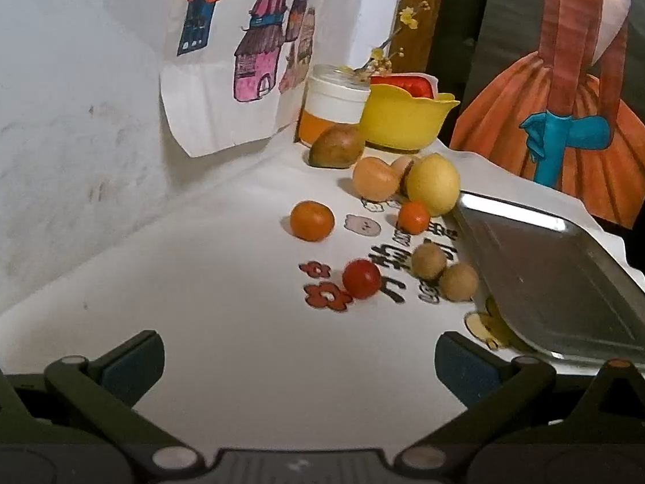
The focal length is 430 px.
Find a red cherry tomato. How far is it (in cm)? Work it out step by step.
Location: (361, 279)
Endpoints: (352, 260), (370, 296)
Size in pixels = √((370 - 352)² + (296 - 260)²) = 40 px
True size ≈ 2.5 cm
Distance = focal length × true size / size in pixels = 430 × 2.5 / 40 = 26.9 cm
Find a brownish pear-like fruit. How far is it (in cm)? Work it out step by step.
Location: (337, 145)
Endpoints: (311, 146), (364, 146)
Size in pixels = 364 - 311 = 53 px
True size ≈ 6.4 cm
Distance = focal length × true size / size in pixels = 430 × 6.4 / 53 = 51.9 cm
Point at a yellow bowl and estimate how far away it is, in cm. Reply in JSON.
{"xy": [407, 118], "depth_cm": 58.6}
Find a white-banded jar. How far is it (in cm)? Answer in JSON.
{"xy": [334, 108], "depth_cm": 52.9}
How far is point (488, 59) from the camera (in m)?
0.87
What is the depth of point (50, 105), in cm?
17.7
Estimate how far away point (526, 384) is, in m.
0.08
